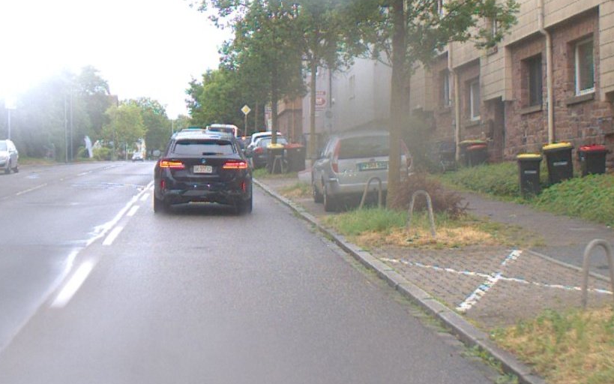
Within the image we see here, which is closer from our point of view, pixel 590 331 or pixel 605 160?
pixel 590 331

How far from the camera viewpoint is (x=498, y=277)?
12.6 metres

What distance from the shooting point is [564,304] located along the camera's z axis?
34.8 ft

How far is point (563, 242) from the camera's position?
15.5 meters

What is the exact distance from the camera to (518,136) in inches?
1240

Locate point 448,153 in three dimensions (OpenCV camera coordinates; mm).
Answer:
(4281, -1135, 37032)

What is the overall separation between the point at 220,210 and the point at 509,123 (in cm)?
1195

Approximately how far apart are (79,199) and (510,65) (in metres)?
12.0

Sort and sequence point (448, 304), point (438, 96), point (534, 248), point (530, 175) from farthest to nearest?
point (438, 96) → point (530, 175) → point (534, 248) → point (448, 304)

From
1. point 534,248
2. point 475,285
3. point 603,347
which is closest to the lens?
point 603,347

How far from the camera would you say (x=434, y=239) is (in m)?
16.4

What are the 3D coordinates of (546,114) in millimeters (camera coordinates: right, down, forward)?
(5645, -1748, 28963)

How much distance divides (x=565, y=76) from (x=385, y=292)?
55.9 ft

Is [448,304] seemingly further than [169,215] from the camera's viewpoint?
No

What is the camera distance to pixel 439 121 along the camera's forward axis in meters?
40.6

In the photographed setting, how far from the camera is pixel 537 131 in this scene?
29795 millimetres

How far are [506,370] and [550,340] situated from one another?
16.3 inches

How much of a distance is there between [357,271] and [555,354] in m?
5.68

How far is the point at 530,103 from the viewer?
1219 inches

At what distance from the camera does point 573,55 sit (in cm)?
2731

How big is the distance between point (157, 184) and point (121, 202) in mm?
3485

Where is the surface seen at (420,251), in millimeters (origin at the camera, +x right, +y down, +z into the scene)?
(1412, 707, 15418)
